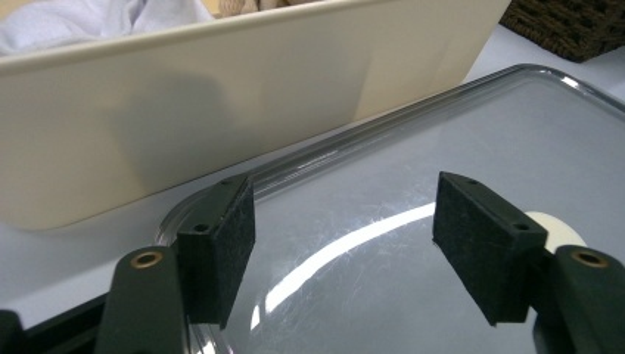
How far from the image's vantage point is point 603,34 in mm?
248

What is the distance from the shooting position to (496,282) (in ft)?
0.234

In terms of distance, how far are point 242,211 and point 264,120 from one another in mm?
69

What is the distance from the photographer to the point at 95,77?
0.094m

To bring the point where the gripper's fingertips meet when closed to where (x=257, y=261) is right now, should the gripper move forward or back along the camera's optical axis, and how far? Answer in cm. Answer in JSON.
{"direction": "forward", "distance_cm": 2.0}

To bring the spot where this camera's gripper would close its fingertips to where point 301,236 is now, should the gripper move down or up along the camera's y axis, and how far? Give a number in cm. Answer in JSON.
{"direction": "down", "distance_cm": 1.9}

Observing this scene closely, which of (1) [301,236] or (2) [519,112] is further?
(2) [519,112]

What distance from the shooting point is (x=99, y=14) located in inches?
5.12

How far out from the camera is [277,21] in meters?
0.112

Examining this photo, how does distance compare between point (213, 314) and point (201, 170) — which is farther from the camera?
point (201, 170)

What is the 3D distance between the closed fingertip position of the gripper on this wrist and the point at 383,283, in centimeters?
4.5

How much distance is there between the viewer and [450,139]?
190mm

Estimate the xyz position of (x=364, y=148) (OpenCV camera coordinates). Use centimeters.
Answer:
(2.9, -1.6, 18.0)

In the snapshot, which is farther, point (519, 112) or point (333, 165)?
point (519, 112)

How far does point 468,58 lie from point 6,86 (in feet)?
0.724

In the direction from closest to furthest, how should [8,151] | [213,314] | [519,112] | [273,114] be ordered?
[213,314] < [8,151] < [273,114] < [519,112]

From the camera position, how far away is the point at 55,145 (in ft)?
0.341

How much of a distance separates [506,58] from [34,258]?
326 millimetres

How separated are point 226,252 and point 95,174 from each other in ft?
0.267

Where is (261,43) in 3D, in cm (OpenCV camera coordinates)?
(-1.8, -4.8, 11.5)

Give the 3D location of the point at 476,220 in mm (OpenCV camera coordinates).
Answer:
(40, 11, 79)

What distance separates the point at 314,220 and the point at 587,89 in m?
0.229

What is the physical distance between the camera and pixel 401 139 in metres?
0.187

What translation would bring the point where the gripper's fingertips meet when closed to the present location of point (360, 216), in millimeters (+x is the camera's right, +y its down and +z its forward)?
(13, 11, 38)

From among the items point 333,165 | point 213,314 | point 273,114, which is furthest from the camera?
point 333,165

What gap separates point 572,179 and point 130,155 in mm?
223

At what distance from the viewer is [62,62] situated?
0.286 feet
